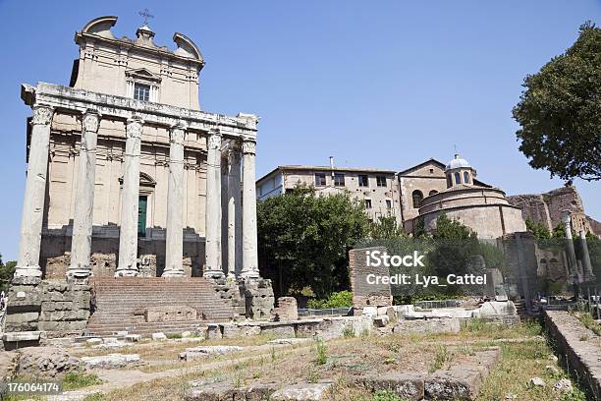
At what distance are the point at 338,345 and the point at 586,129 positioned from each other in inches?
637

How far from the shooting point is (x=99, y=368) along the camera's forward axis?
35.2ft

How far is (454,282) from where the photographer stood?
26703 millimetres

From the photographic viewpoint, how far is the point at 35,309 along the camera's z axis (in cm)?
1953

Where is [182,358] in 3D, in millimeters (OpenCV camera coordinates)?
(-3219, 4288, 12055)

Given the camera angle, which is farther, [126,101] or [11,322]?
[126,101]

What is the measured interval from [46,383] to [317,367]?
538cm

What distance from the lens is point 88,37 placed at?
29.8 meters

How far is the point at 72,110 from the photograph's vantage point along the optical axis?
2431cm

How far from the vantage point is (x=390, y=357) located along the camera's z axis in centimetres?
736

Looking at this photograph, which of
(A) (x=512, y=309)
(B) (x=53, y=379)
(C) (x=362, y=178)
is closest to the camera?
(B) (x=53, y=379)

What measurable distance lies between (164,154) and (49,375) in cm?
2355

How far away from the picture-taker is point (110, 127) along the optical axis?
2986 cm

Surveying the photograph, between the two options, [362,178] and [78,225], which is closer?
[78,225]

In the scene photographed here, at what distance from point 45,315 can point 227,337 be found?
346 inches

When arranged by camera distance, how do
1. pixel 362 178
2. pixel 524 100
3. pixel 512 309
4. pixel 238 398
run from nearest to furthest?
1. pixel 238 398
2. pixel 512 309
3. pixel 524 100
4. pixel 362 178

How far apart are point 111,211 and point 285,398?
26.1 meters

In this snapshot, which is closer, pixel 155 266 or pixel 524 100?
pixel 524 100

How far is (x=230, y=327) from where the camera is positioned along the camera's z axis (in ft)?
57.3

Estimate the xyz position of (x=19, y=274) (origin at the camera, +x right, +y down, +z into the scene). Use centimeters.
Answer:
(-1330, 351, 2095)

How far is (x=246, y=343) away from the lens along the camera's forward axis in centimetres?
1511

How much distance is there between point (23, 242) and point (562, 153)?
88.3ft

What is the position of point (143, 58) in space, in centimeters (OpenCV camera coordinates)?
(-1128, -1022, 3192)
